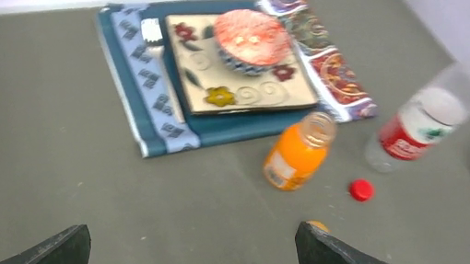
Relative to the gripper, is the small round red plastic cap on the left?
No.
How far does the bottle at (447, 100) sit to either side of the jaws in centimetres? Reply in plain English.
Laterally, the bottle at (447, 100) lies away from the gripper tips by 29.7cm to the right.
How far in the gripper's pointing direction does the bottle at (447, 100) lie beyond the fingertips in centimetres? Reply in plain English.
The forward distance from the fingertips along the tool axis to the bottle at (447, 100) is 26.5cm.
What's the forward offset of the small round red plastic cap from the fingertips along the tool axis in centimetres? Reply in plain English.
The fingertips would come level with the small round red plastic cap after a forward move of 24.6cm.
